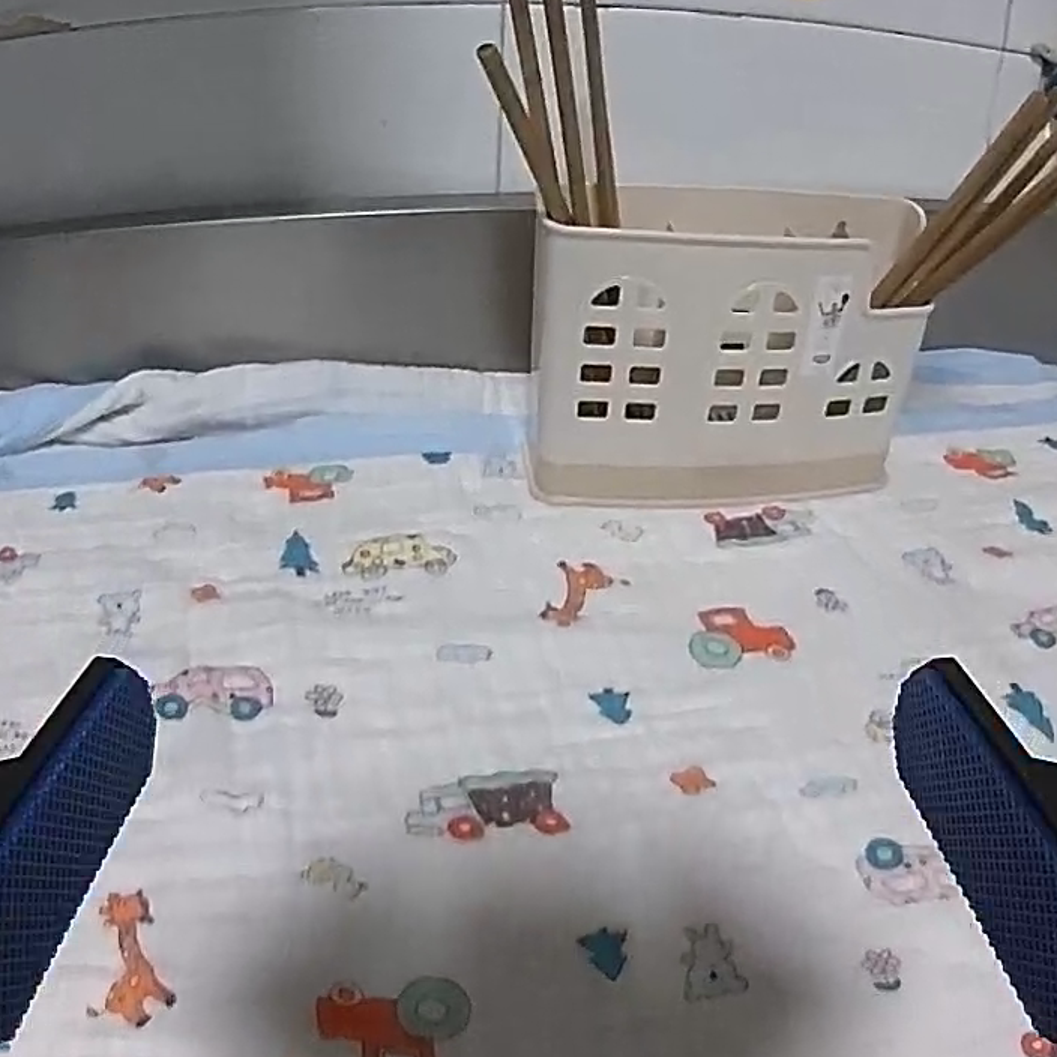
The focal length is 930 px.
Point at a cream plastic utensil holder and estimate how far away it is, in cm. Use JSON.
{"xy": [718, 352], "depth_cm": 41.3}
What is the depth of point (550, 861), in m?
0.279
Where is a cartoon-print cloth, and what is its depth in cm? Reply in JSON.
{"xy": [526, 955], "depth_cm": 24.8}
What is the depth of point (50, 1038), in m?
0.200
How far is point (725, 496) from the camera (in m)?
0.455
